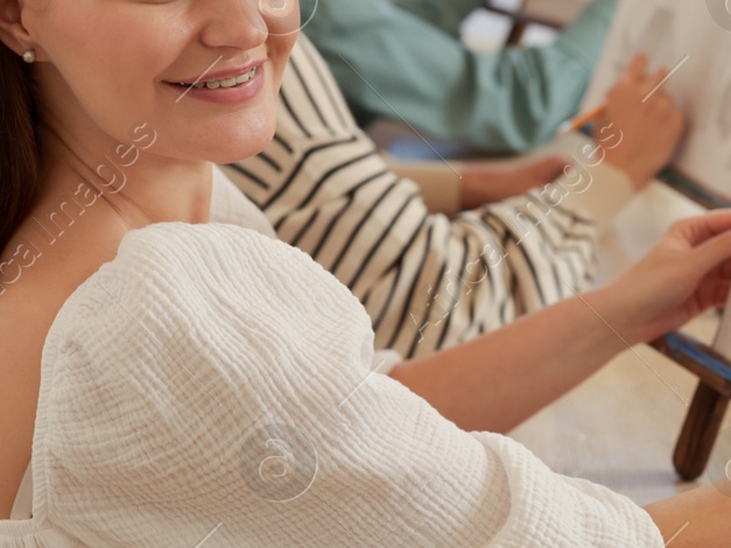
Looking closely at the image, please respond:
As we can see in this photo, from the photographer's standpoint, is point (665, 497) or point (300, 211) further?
point (300, 211)

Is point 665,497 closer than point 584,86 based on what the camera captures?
Yes

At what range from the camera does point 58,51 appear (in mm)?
947

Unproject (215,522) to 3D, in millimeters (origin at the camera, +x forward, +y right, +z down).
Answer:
(810, -80, 133)

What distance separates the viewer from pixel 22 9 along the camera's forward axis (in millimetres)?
955

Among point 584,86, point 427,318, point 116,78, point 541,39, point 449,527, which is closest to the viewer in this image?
point 449,527

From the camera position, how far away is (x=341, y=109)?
148 cm

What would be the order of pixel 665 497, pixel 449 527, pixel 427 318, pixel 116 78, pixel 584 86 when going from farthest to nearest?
pixel 584 86 > pixel 427 318 > pixel 665 497 > pixel 116 78 > pixel 449 527

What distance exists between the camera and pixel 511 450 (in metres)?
0.82

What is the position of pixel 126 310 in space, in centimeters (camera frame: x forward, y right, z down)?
(78, -12, 2)

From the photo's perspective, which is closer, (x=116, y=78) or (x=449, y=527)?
(x=449, y=527)

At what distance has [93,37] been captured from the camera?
92 centimetres

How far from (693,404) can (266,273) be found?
1.51 feet

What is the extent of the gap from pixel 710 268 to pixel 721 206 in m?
0.17

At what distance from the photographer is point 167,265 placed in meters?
0.79

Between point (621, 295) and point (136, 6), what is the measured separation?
0.45 m

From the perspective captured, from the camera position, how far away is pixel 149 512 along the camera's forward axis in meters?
0.82

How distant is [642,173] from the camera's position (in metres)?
1.38

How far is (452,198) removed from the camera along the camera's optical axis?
175 cm

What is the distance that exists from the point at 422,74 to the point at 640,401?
71 centimetres

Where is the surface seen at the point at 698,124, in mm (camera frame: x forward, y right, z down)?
(1352, 310, -140)

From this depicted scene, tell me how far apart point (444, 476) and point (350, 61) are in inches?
43.6

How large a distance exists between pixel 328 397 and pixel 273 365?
3cm
